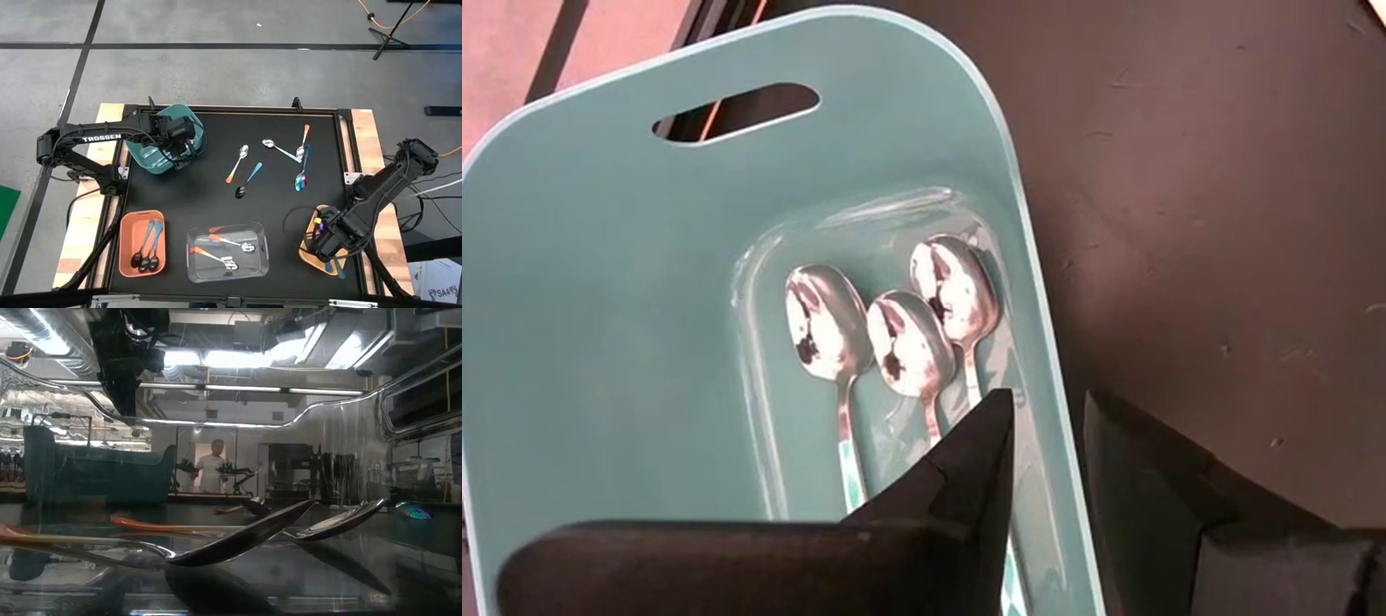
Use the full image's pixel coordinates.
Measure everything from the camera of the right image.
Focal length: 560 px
remaining stroke from the fingertips to the teal bin at (597, 342): 103 mm
the teal bin at (597, 342) lateral side vs the fingertips: Left
